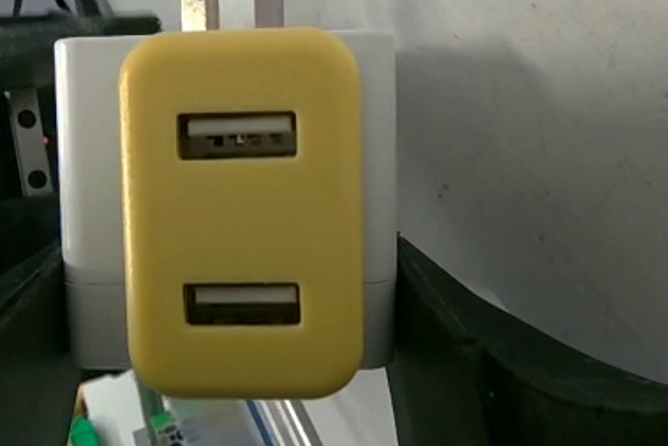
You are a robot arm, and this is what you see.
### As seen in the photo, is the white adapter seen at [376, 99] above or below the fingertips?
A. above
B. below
A. above

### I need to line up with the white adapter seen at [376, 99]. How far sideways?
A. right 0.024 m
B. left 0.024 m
A. right 0.024 m

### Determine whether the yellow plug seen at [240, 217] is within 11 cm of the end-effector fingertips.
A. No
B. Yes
B. Yes

